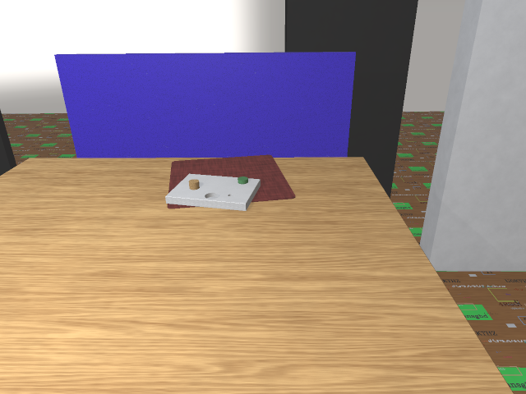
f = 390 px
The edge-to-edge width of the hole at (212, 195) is 3.0 centimeters.
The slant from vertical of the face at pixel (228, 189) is 90 degrees.
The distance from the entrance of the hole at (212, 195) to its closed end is 0.9 centimeters.
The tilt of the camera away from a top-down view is 65 degrees.
